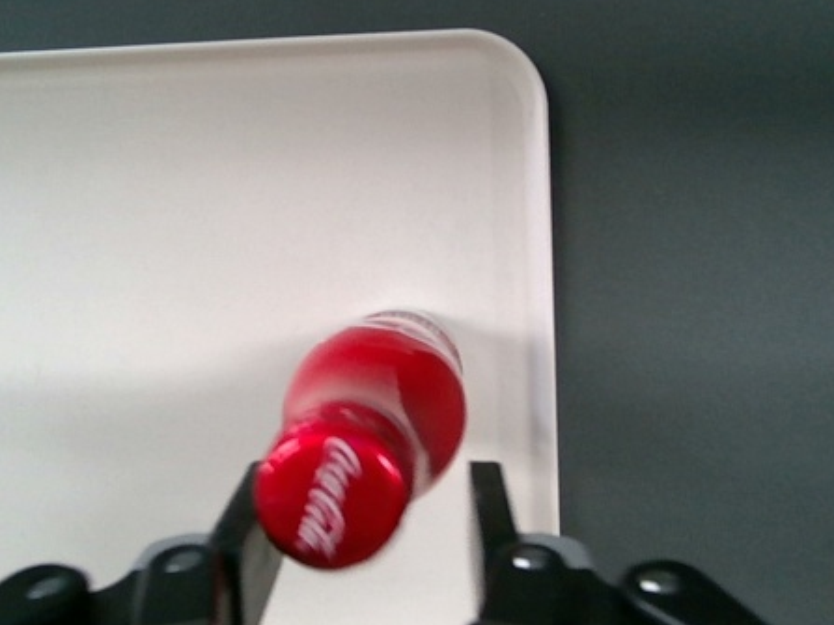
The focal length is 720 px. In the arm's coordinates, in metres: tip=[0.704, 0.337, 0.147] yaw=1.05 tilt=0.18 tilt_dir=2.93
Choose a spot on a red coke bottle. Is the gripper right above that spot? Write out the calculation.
Red coke bottle: pixel (375, 400)
Where the gripper would land: (366, 499)
Offset right in the picture: about 0.004 m
Offset up in the picture: about 0.024 m
Picture right, in the arm's axes = (cos(yaw), sin(yaw)) = (cos(1.05), sin(1.05)) = (0.498, 0.867)
Picture up, in the arm's axes = (-sin(yaw), cos(yaw)) = (-0.867, 0.498)
Move = offset right * picture right + offset up * picture up = 0.004 * (0.498, 0.867) + 0.024 * (-0.867, 0.498) = (-0.019, 0.015) m
Target = tip + move = (0.704, 0.337) + (-0.019, 0.015) = (0.685, 0.352) m
Length of the move = sqrt((-0.019)^2 + 0.015^2) = 0.024 m
Lined up (within 0.02 m)? 0.024 >= 0.02, so no
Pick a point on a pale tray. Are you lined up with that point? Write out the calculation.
Pale tray: pixel (86, 269)
Where the gripper would land: (366, 499)
Offset right in the picture: about -0.144 m
Offset up in the picture: about 0.056 m
Picture right, in the arm's axes = (cos(yaw), sin(yaw)) = (cos(1.05), sin(1.05)) = (0.498, 0.867)
Picture up, in the arm's axes = (-sin(yaw), cos(yaw)) = (-0.867, 0.498)
Move = offset right * picture right + offset up * picture up = -0.144 * (0.498, 0.867) + 0.056 * (-0.867, 0.498) = (-0.120, -0.097) m
Target = tip + move = (0.704, 0.337) + (-0.120, -0.097) = (0.584, 0.240) m
Length of the move = sqrt((-0.120)^2 + (-0.097)^2) = 0.154 m
Lined up (within 0.02 m)? 0.154 >= 0.02, so no
